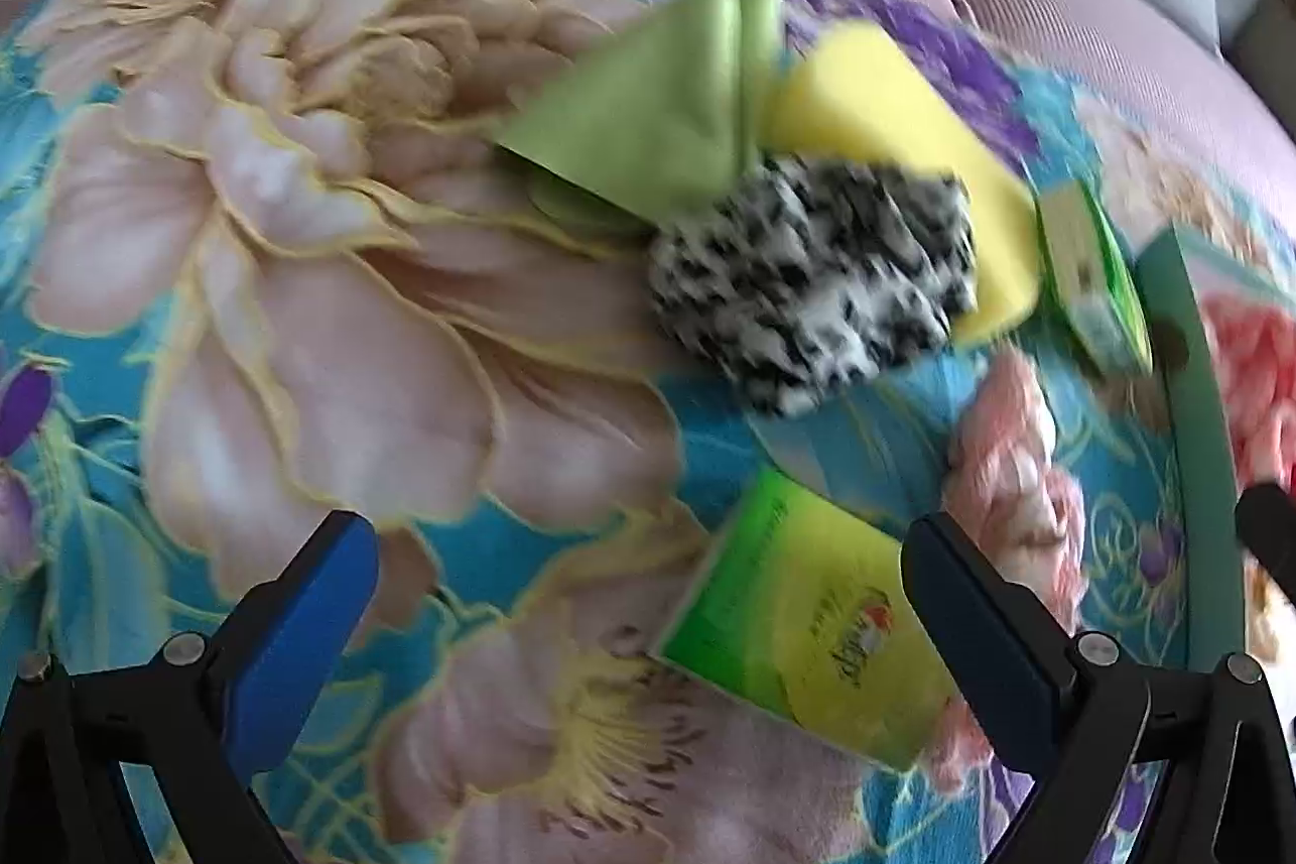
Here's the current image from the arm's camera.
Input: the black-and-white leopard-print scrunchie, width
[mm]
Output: 53 mm
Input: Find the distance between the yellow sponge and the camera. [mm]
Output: 145 mm
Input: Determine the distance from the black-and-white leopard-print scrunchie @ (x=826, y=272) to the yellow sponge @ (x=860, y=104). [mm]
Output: 57 mm
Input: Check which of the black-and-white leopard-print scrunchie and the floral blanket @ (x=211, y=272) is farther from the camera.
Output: The floral blanket
